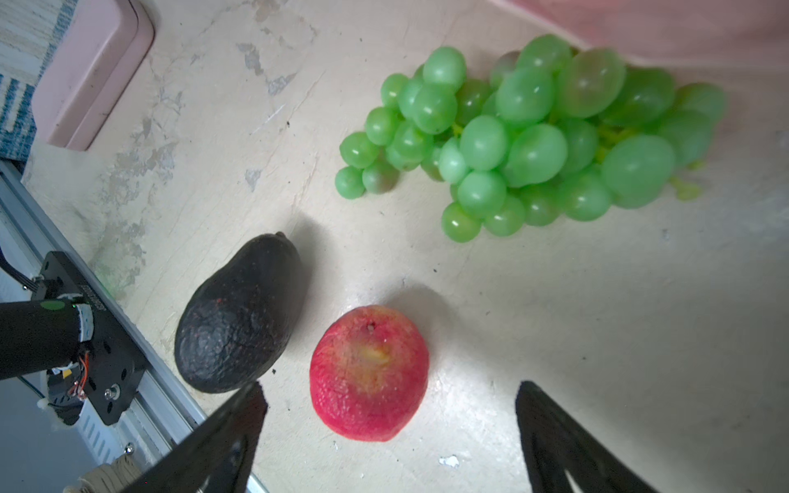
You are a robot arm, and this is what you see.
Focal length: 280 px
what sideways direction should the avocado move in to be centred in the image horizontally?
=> Right
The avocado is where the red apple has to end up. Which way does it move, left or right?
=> Left
